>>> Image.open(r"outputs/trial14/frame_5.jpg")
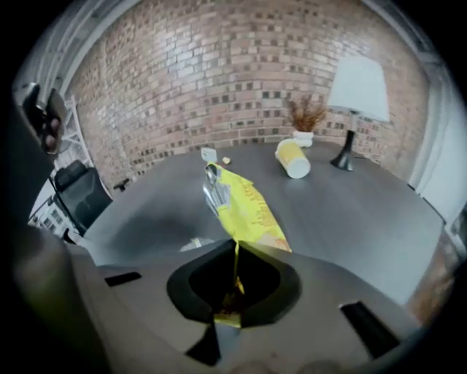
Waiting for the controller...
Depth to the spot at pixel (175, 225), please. 7.8 in from the camera.
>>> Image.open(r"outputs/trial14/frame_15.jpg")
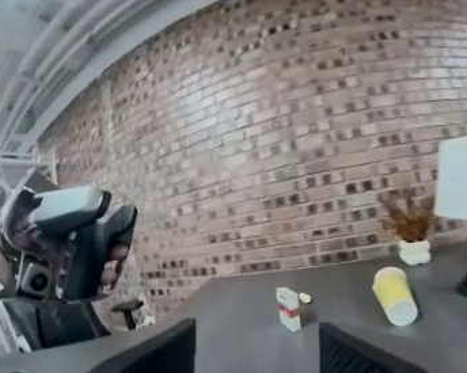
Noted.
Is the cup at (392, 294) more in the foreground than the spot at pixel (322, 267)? Yes.
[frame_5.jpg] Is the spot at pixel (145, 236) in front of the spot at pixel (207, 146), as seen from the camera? Yes.
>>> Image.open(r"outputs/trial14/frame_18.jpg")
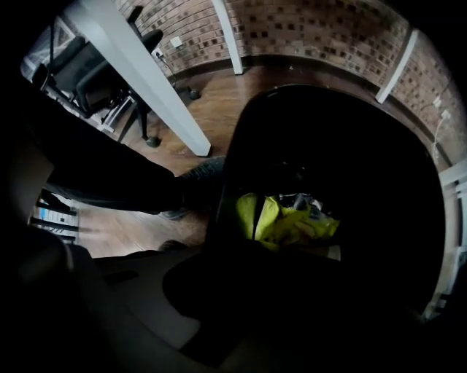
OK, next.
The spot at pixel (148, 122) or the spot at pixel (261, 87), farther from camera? Farther: the spot at pixel (148, 122)
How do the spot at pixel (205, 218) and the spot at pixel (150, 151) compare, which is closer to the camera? The spot at pixel (205, 218) is nearer.
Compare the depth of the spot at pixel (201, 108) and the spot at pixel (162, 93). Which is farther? The spot at pixel (201, 108).
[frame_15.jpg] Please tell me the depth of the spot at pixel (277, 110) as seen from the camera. Its depth is about 37.7 in.
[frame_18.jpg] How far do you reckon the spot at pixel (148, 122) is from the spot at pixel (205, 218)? About 31.6 in apart.
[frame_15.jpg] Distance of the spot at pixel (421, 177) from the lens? The spot at pixel (421, 177) sits about 27.2 in away.
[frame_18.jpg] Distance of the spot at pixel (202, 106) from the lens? Its depth is about 20.1 in.
